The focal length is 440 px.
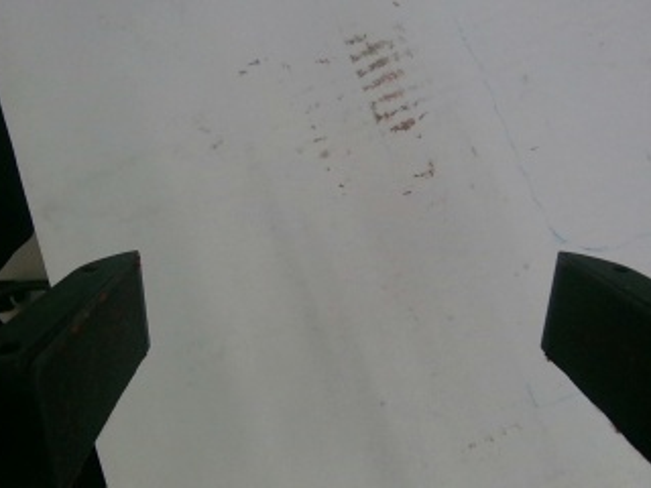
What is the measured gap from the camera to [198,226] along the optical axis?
27.1cm

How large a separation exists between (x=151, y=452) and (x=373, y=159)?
0.728 ft

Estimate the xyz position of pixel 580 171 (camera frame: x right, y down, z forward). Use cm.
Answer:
(16.4, -4.6, 29.1)

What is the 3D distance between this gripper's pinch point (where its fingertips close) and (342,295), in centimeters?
16.0

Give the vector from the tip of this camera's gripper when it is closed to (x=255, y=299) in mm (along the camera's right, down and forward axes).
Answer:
(-46, 28, 155)

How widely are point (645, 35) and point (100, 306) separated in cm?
37.8

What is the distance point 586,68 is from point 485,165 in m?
0.100

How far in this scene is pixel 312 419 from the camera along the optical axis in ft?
0.854

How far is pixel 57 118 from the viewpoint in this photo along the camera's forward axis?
10.81 inches

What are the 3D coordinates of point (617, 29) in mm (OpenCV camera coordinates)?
(197, -145, 307)

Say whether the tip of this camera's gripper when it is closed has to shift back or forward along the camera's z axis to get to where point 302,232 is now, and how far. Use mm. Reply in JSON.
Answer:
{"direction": "forward", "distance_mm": 162}

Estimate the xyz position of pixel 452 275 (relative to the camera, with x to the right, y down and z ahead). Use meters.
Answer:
(0.078, 0.019, 0.277)

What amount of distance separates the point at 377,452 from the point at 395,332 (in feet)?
0.231

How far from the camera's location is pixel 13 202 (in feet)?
1.390

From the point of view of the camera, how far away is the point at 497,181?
0.941ft

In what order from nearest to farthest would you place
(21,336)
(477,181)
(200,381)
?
(21,336) < (200,381) < (477,181)

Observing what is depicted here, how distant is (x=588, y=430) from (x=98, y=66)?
381mm

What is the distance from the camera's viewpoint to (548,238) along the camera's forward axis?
0.284 metres

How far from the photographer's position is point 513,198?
28.6cm

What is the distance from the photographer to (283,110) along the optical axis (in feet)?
0.932

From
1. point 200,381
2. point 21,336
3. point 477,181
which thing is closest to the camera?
point 21,336

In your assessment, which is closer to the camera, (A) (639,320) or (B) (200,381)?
(A) (639,320)

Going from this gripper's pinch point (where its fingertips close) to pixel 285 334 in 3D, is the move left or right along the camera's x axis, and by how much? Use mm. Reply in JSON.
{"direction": "left", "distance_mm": 27}

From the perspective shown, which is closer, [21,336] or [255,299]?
[21,336]

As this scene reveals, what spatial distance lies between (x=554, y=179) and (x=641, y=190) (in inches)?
2.24

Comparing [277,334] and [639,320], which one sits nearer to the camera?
[639,320]

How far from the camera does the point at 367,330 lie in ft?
0.883
